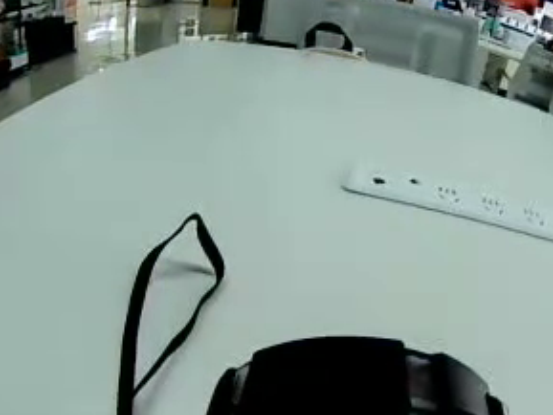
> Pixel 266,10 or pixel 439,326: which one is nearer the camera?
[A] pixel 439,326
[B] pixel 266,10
[A]
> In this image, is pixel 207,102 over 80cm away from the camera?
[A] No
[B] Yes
[A]
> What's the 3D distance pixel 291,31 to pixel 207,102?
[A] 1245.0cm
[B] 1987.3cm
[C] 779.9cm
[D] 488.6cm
[D]
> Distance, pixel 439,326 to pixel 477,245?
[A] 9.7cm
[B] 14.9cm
[A]
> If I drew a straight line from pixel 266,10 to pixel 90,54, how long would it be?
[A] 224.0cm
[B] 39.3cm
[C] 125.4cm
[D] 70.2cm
[A]
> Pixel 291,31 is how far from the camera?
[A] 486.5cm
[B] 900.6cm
[A]
